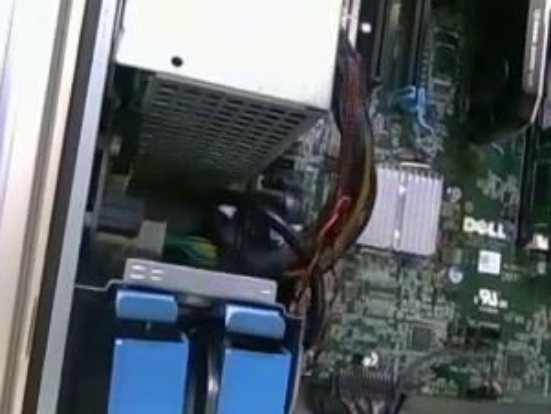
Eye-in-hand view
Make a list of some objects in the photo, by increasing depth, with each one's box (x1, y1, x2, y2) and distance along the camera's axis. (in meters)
1. silver heatsink: [134, 75, 320, 185], 0.247 m
2. silver heatsink: [359, 167, 443, 256], 0.371 m
3. black RAM slot: [514, 126, 547, 245], 0.394 m

